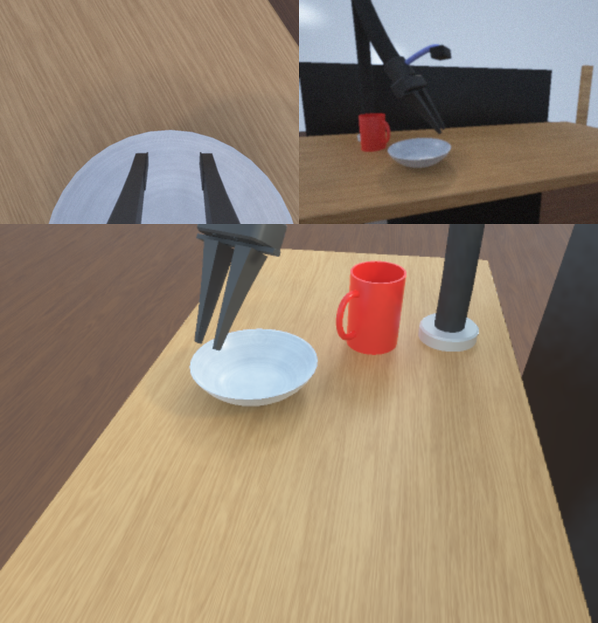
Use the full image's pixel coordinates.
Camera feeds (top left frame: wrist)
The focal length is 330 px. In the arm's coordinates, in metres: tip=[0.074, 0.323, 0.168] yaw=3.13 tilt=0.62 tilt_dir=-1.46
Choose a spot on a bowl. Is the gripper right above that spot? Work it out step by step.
Bowl: pixel (169, 200)
Going straight down, the gripper lands at: (182, 155)
Error right in the image ≈ -0.012 m
Error up in the image ≈ -0.035 m
Image right, in the arm's axes = (cos(yaw), sin(yaw)) = (cos(3.13), sin(3.13)) = (-1.000, 0.012)
Image up, in the arm's axes = (-sin(yaw), cos(yaw)) = (-0.012, -1.000)
Move = error right × image right + error up × image up = -0.012 × (-1.000, 0.012) + (-0.035) × (-0.012, -1.000) = (0.012, 0.035) m
Goal = tip + move = (0.074, 0.323) + (0.012, 0.035) = (0.086, 0.358) m
Distance to move = √(0.012² + 0.035²) = 0.037 m
Lined up (within 0.02 m)? 0.037 ≥ 0.02, so no
